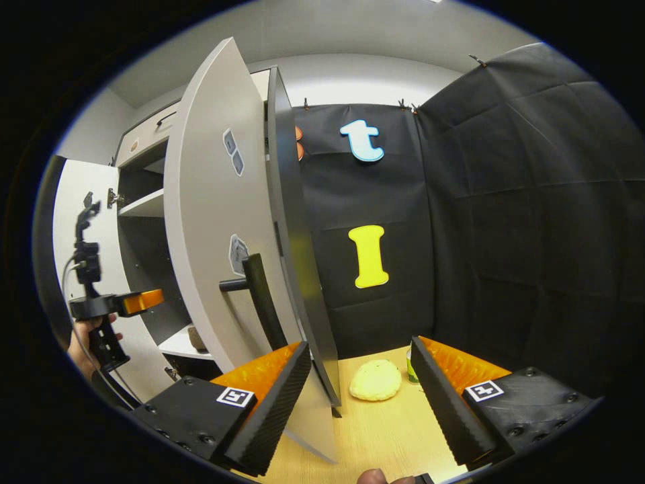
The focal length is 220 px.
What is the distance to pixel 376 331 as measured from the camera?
3.227 ft

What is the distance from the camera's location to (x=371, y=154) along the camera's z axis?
96.2 centimetres

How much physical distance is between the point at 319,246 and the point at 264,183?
63.8cm

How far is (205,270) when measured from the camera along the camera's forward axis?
138 mm

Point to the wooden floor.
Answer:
(379, 429)

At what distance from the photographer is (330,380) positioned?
0.41m

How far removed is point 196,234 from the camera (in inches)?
5.30

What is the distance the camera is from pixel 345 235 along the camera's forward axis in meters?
0.97

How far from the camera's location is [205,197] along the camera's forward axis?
0.502 ft

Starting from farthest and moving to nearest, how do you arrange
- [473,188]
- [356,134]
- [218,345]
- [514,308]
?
[356,134], [473,188], [514,308], [218,345]

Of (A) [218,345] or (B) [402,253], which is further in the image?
(B) [402,253]

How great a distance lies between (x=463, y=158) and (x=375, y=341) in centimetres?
107.6

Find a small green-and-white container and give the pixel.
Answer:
(410, 370)

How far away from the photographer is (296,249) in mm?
411

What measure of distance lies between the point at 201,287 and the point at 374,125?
118.6 cm

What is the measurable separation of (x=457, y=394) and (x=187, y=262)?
167mm

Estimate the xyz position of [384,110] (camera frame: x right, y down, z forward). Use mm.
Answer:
(321, -864, 988)

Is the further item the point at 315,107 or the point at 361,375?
the point at 315,107

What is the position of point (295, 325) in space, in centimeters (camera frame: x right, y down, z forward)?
(-5.2, 16.8, 36.1)
